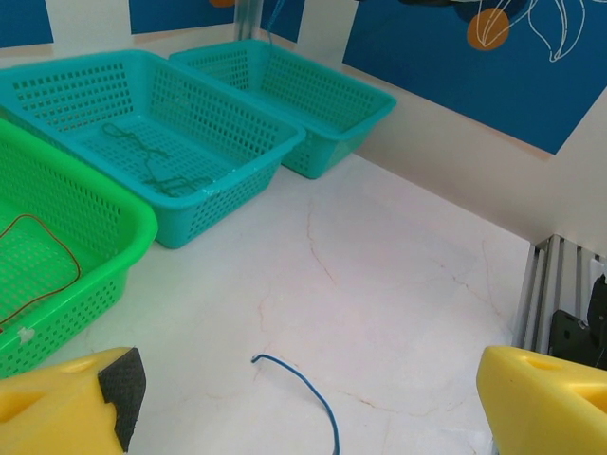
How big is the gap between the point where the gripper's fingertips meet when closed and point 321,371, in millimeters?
298

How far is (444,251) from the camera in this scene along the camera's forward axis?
1.822ft

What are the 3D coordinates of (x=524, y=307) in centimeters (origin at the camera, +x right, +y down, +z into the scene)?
(30.1, 11.0, 50.4)

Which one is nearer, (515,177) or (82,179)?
(82,179)

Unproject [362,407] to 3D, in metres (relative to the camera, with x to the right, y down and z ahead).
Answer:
(0.056, 0.171, 0.352)

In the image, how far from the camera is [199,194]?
370 millimetres

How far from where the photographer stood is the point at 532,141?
617 millimetres

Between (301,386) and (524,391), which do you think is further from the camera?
(301,386)

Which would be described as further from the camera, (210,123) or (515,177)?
(515,177)

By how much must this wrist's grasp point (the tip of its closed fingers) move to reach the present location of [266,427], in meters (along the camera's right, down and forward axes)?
(-0.034, 0.139, 0.227)

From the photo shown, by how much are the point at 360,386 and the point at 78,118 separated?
549 millimetres

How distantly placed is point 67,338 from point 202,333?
0.382 feet

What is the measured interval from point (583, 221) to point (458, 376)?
0.42 m

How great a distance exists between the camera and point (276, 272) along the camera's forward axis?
45.4 centimetres

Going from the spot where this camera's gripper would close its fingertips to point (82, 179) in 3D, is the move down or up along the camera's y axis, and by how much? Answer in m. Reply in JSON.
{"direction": "up", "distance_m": 0.082}

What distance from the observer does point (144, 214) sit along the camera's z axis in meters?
0.34

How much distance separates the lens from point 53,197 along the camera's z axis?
1.296 ft

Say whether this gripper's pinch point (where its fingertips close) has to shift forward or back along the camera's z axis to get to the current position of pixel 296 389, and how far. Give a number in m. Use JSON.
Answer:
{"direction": "forward", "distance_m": 0.258}

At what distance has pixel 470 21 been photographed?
588mm

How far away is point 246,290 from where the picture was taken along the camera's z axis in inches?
16.74

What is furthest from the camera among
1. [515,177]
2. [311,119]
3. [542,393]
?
[311,119]

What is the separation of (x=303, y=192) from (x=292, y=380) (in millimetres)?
309

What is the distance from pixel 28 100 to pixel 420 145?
0.64m

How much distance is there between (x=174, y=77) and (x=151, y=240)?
0.37 metres

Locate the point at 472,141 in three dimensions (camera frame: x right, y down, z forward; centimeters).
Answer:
(30.4, -15.3, 66.8)

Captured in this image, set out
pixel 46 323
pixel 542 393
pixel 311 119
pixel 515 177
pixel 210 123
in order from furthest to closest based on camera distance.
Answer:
pixel 311 119
pixel 515 177
pixel 210 123
pixel 46 323
pixel 542 393

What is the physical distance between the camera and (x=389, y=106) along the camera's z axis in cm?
66.7
